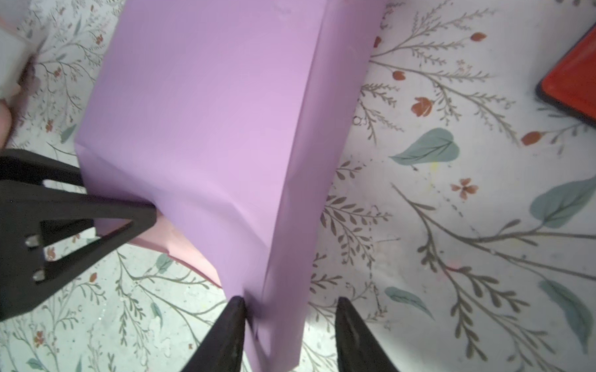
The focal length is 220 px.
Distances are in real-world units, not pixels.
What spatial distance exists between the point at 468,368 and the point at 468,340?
0.46 inches

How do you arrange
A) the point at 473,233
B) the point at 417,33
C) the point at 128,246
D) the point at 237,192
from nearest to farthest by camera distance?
1. the point at 237,192
2. the point at 473,233
3. the point at 417,33
4. the point at 128,246

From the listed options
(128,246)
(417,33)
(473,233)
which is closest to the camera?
(473,233)

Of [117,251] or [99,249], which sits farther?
[117,251]

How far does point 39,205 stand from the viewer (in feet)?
0.332

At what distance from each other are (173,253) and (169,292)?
2.9cm

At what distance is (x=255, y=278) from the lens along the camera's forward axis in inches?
3.69

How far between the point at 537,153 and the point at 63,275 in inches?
10.07

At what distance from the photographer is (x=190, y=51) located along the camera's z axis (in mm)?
106

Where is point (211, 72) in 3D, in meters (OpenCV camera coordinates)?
(-0.039, -0.047, 0.097)

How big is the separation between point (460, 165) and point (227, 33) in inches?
5.29

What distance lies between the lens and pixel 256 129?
0.088 m

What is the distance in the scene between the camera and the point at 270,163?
0.284 ft

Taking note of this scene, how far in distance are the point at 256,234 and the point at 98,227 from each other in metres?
0.132

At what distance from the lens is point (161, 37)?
4.78 inches

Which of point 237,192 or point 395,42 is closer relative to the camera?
point 237,192

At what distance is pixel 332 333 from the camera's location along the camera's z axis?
0.438 ft

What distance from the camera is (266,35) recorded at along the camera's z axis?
88 millimetres

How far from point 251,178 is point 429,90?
120 millimetres

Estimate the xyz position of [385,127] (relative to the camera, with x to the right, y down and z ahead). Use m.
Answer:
(0.054, -0.034, 0.142)

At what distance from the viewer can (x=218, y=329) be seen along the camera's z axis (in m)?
0.073

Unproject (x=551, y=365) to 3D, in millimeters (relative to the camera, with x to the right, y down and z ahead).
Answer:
(112, 74, 103)

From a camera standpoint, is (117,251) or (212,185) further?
(117,251)
